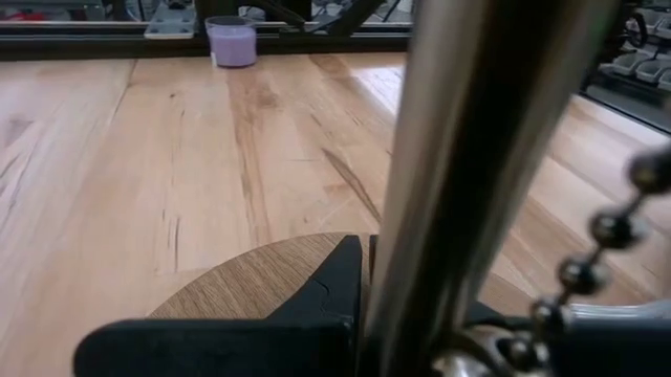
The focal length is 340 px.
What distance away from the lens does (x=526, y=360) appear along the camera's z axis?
0.037 metres

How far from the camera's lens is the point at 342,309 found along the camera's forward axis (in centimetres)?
6.1

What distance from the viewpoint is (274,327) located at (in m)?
0.036

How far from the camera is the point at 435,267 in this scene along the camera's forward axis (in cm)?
5.2

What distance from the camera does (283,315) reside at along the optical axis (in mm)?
59

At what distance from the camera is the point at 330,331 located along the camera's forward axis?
0.117ft

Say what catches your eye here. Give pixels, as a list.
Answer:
- metal stem [472,178]

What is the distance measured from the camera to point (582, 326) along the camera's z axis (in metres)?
0.036

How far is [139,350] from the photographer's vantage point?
37 millimetres
